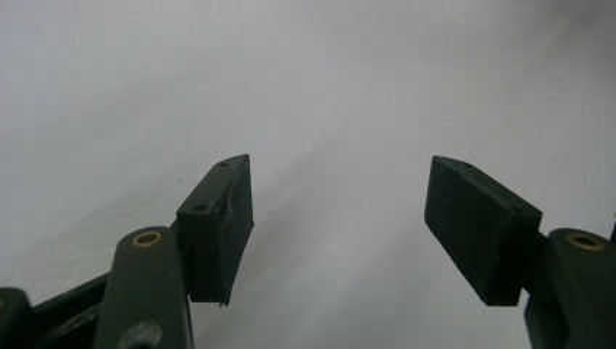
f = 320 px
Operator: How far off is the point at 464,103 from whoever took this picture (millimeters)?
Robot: 205
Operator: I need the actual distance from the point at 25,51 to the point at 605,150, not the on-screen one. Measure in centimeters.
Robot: 35.1
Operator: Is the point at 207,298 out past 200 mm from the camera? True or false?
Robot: False.
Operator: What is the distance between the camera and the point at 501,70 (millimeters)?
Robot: 228
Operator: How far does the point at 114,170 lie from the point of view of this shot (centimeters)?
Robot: 13.5
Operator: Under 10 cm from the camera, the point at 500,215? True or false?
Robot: True.
